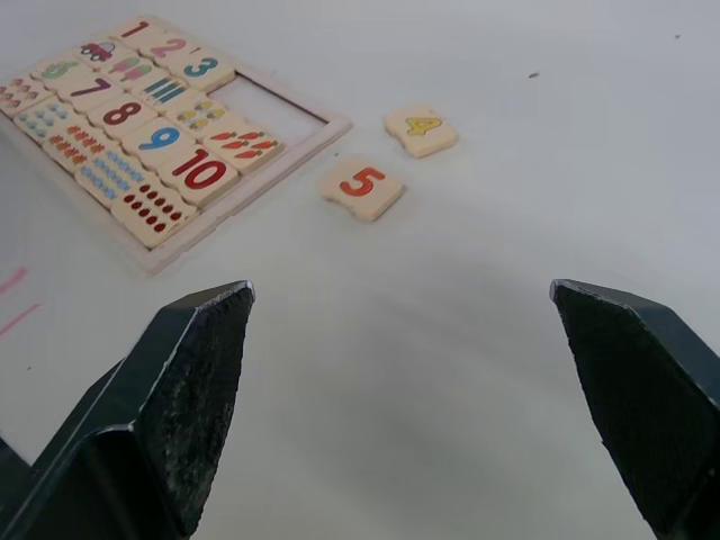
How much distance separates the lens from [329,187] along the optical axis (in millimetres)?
209

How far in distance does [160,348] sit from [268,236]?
13.3 centimetres

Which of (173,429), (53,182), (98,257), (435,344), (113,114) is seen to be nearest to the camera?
(173,429)

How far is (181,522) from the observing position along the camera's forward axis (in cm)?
6.4

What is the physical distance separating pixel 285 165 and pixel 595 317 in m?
0.169

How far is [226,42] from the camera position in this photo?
0.948 feet

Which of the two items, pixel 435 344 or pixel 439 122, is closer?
pixel 435 344

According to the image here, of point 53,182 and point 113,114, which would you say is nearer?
point 53,182

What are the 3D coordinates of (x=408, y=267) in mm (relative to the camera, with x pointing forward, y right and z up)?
(182, 22, 0)

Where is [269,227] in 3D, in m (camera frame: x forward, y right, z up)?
(0.198, -0.039, 0.017)

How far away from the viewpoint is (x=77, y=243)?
0.197 metres

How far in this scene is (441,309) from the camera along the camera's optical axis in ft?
0.556

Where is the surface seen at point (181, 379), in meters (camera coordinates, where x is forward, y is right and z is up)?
(0.065, -0.026, -0.017)

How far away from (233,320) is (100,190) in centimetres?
16.6

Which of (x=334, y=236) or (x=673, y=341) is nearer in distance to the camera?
(x=673, y=341)

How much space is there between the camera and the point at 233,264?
0.187 meters

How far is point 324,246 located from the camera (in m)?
0.190

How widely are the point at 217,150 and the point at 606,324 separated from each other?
198 millimetres

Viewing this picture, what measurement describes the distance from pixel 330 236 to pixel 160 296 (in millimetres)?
75

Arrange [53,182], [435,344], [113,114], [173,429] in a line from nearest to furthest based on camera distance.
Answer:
[173,429] → [435,344] → [53,182] → [113,114]

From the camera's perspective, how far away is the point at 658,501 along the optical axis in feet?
0.220

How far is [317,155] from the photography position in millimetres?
224

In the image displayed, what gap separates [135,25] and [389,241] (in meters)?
0.256
